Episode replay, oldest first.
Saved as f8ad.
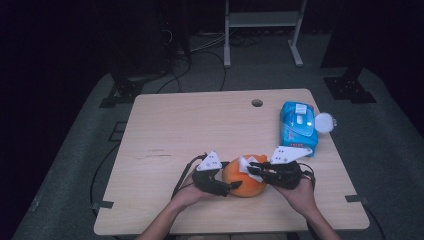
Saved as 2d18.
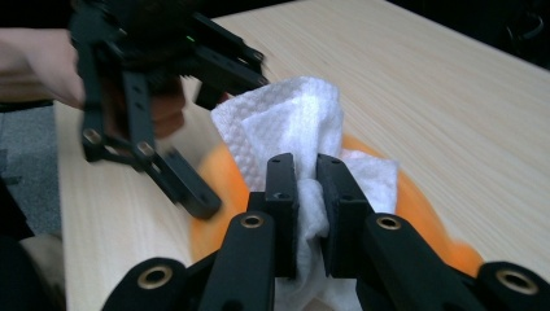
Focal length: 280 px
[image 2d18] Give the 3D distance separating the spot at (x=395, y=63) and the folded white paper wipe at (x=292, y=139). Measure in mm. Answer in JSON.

{"value_mm": 353}

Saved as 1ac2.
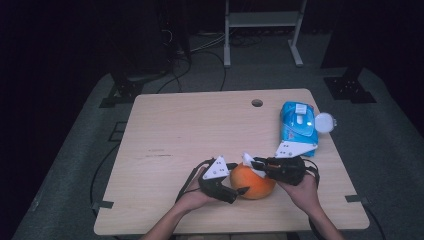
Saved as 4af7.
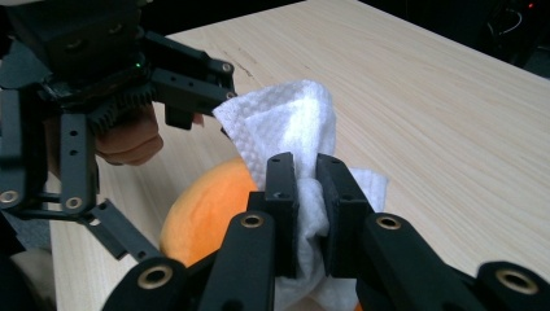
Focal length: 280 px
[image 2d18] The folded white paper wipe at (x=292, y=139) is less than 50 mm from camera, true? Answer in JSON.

{"value": false}

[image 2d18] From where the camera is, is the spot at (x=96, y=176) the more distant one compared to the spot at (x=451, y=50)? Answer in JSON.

{"value": false}

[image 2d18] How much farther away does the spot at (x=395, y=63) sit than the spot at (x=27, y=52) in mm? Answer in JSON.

{"value_mm": 210}

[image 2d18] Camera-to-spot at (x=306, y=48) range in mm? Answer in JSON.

{"value_mm": 429}

